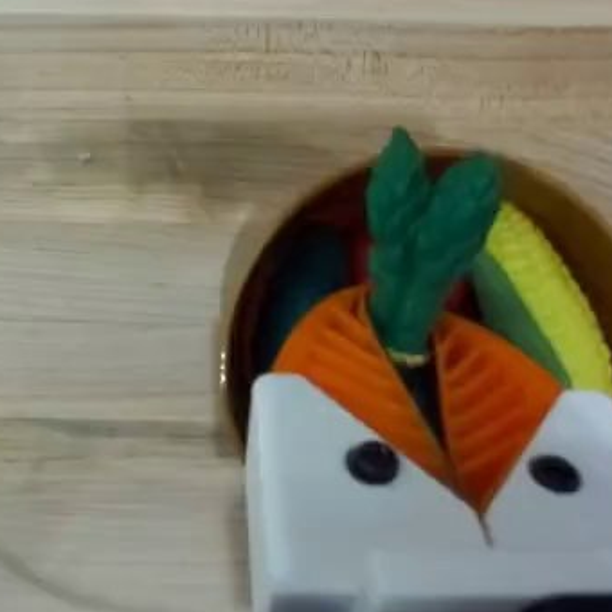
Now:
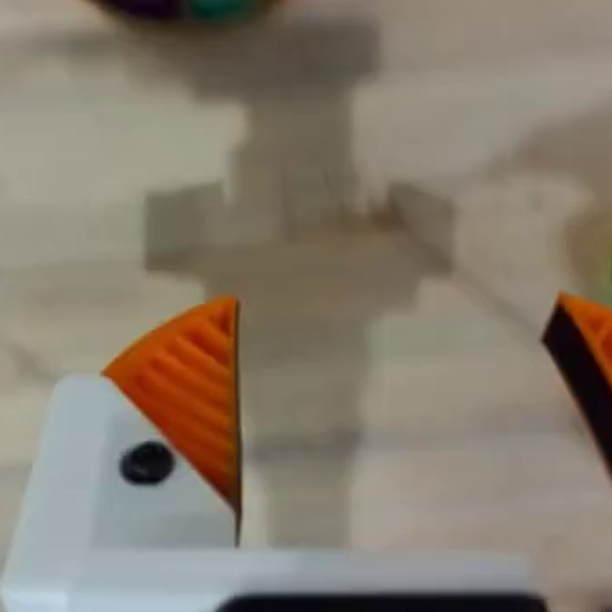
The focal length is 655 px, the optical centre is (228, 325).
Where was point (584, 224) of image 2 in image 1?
out of view
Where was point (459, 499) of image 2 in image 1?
out of view
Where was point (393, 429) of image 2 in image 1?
out of view
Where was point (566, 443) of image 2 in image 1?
out of view
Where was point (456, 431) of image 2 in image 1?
out of view
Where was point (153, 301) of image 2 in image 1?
out of view
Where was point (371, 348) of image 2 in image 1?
out of view
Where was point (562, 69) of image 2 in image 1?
out of view
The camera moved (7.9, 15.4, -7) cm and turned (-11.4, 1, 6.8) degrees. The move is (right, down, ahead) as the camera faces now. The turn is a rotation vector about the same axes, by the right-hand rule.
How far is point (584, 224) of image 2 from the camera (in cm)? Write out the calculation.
In image 1: out of view, so can't triangulate
Depth by eye ≈ 40.1 cm
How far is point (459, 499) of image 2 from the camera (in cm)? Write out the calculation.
In image 1: out of view, so can't triangulate
Depth by eye ≈ 43.7 cm
